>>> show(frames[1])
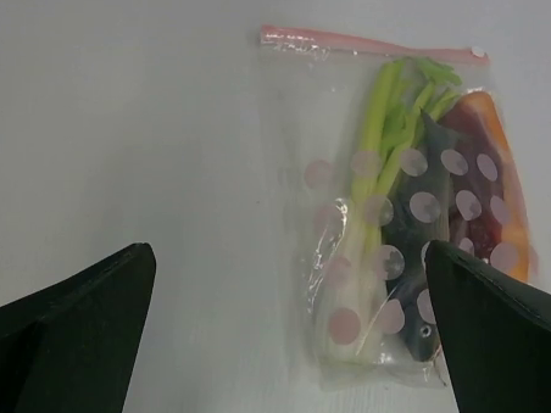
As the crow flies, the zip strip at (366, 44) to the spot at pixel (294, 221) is 21 centimetres.
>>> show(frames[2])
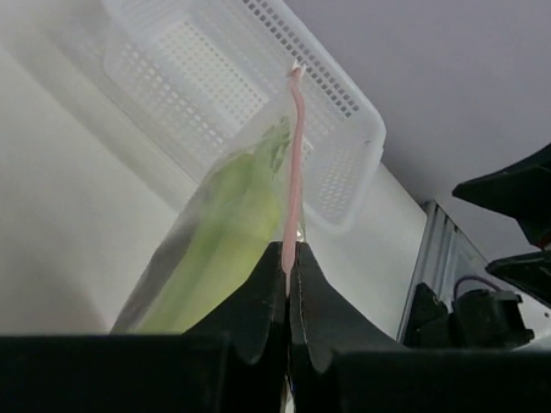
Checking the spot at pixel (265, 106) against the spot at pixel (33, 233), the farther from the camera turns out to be the spot at pixel (265, 106).
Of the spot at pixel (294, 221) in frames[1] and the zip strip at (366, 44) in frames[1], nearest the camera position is the spot at pixel (294, 221) in frames[1].
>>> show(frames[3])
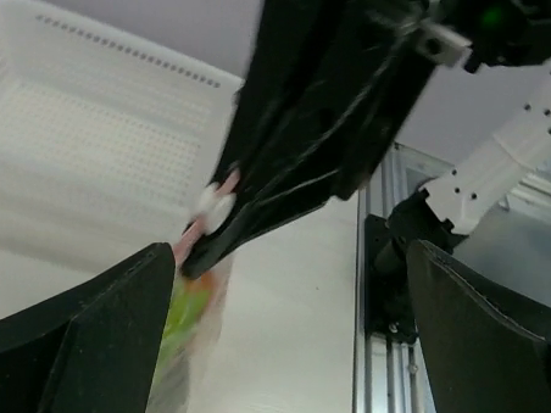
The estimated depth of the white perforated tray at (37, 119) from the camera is 62 centimetres.
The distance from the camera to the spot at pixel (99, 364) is 10 centimetres.
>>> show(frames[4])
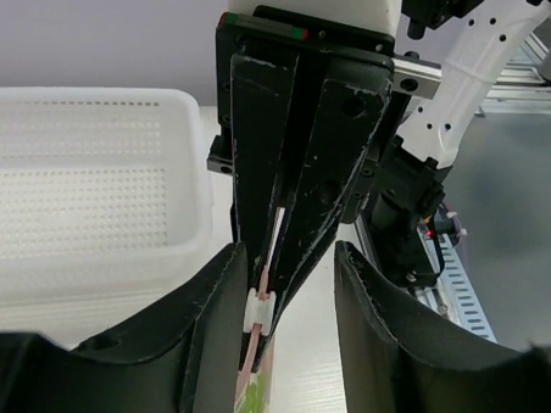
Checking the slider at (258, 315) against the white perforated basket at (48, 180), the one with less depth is the slider.
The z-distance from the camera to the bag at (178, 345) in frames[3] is 21 centimetres.
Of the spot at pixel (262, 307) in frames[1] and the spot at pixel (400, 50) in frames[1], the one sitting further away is the spot at pixel (400, 50) in frames[1].
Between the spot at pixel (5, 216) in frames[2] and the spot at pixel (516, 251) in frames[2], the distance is 86 centimetres.
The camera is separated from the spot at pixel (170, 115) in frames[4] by 64 centimetres.
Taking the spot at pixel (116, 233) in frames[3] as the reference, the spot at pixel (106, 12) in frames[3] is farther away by 22 centimetres.
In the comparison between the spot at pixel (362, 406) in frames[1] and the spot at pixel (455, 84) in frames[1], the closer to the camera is the spot at pixel (362, 406) in frames[1].
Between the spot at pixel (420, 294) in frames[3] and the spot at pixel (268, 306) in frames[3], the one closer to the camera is the spot at pixel (420, 294) in frames[3].
